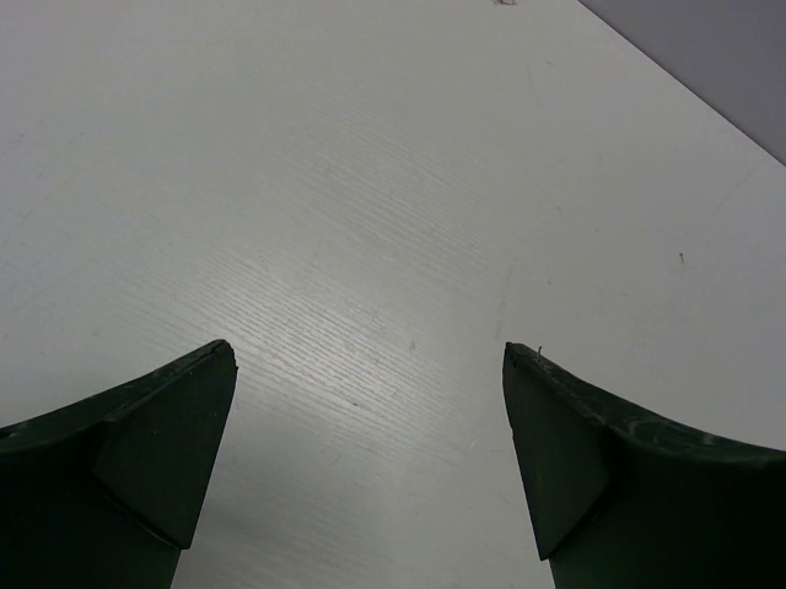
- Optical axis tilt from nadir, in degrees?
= 23
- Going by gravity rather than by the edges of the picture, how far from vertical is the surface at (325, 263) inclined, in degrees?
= 90
